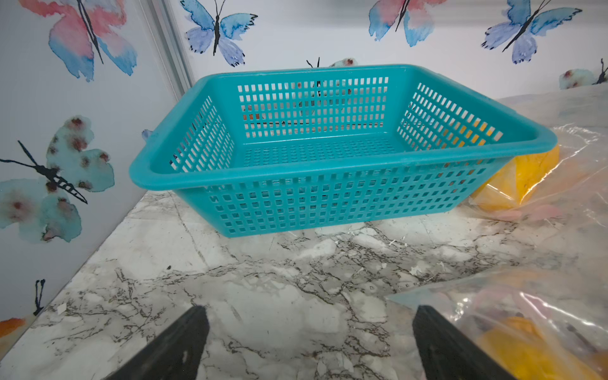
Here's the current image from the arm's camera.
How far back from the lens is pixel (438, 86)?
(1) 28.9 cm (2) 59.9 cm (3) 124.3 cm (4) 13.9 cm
(1)

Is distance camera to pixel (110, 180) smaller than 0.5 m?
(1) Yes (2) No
(1)

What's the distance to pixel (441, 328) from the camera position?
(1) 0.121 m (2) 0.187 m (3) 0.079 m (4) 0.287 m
(3)

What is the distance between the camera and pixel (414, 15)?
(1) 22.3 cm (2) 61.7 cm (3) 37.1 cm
(3)

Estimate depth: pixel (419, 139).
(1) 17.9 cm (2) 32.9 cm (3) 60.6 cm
(2)

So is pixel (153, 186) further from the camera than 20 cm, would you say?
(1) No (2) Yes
(1)

